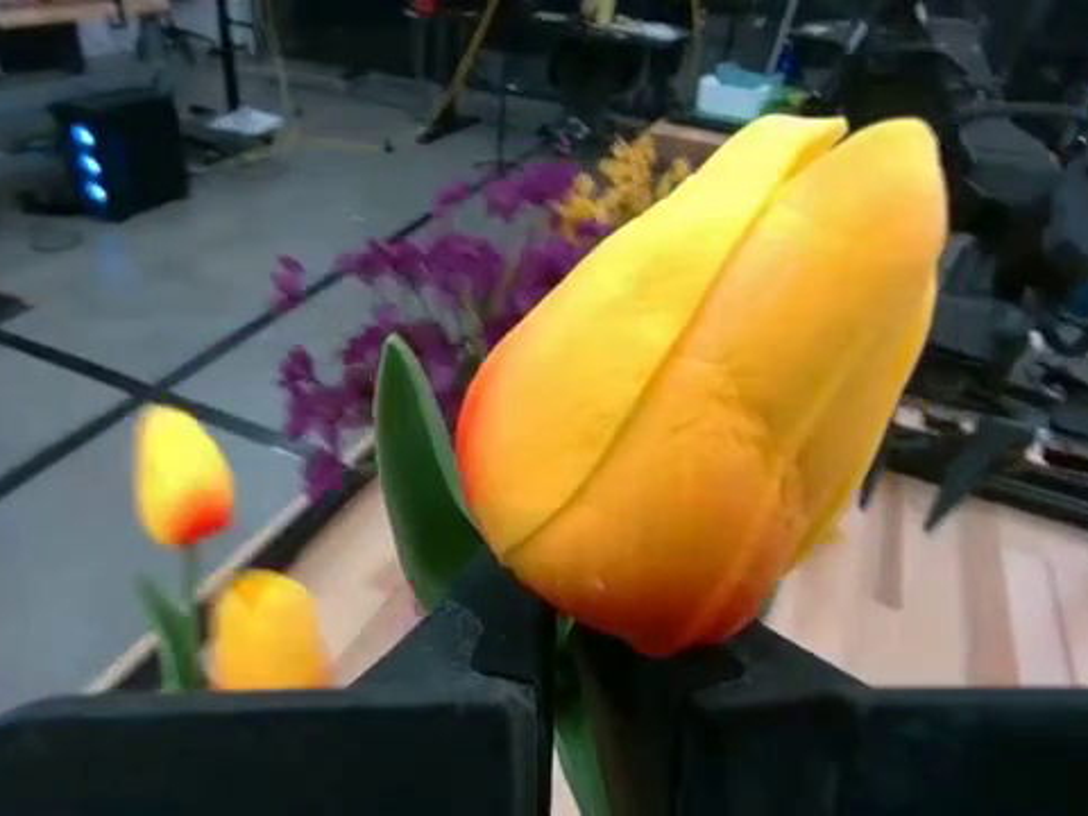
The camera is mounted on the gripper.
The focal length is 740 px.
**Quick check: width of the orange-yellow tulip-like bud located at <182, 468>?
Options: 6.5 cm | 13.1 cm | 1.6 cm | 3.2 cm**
3.2 cm

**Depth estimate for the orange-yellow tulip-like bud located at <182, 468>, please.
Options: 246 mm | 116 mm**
246 mm

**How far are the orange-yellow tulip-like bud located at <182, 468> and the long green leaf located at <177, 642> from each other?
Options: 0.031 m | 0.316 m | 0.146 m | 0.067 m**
0.067 m

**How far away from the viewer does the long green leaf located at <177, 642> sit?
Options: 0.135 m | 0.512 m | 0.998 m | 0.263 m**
0.263 m

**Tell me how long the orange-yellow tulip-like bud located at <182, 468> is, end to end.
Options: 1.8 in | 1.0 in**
1.8 in

